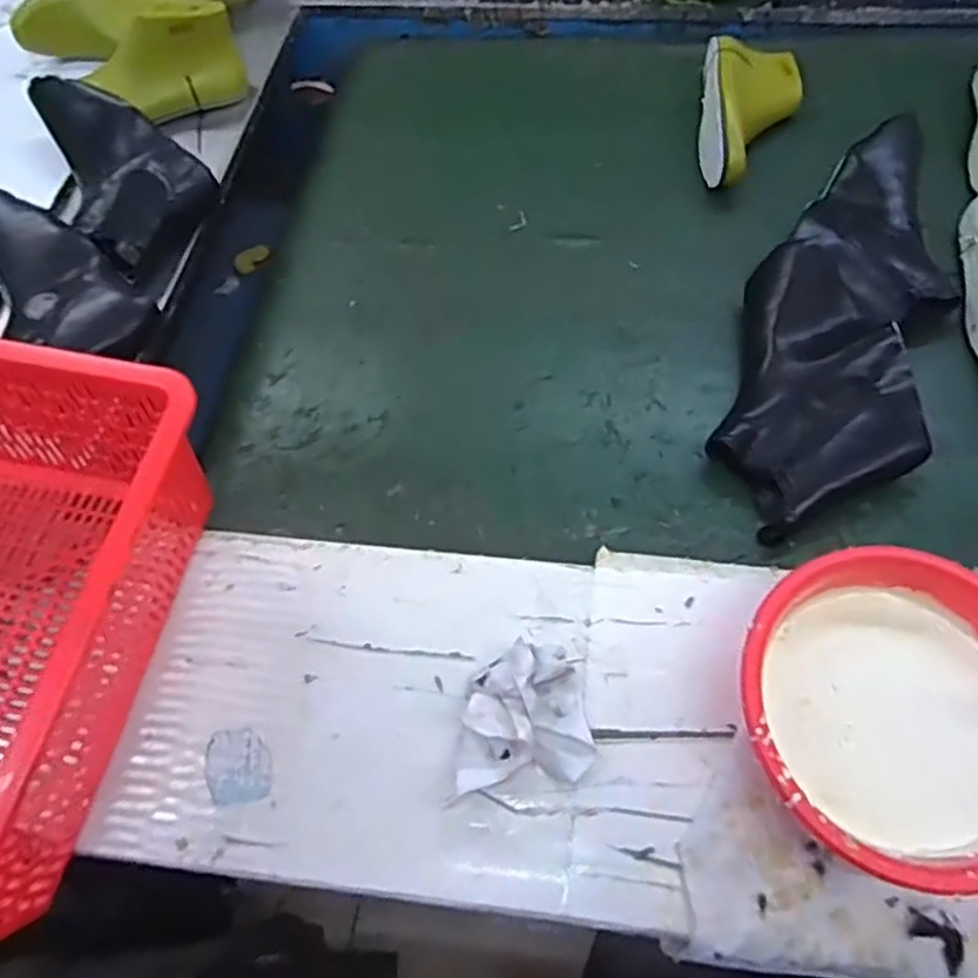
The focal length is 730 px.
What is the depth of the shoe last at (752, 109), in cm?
81.3
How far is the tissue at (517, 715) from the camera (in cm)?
49.3
